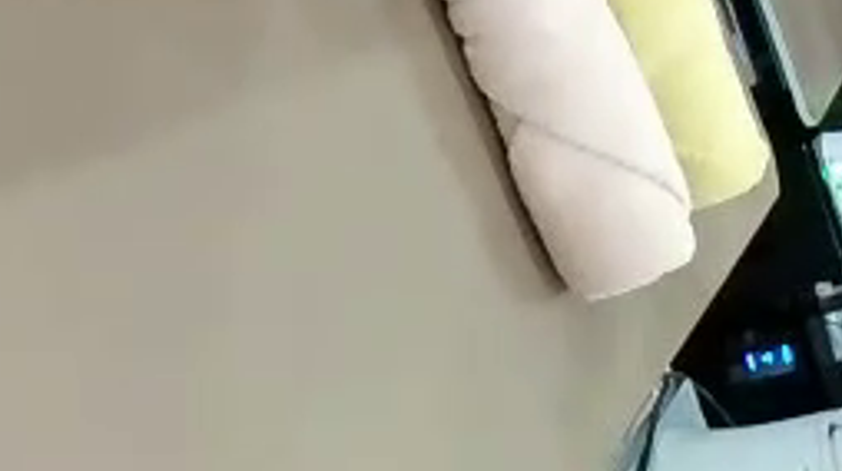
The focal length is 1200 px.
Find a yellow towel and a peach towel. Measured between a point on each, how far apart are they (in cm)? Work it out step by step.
Yellow towel: pixel (667, 8), depth ≈ 68.7 cm
Peach towel: pixel (551, 74), depth ≈ 54.8 cm
Offset across the image ≈ 10.5 cm
Depth offset = 68.7 - 54.8 = 13.9 cm
Total distance = sqrt(offset across the image^2 + depth offset^2) = sqrt(10.5^2 + 13.9^2) = 17.4 cm
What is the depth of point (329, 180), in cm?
44.7
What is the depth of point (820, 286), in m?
2.014
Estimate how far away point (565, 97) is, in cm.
54.9
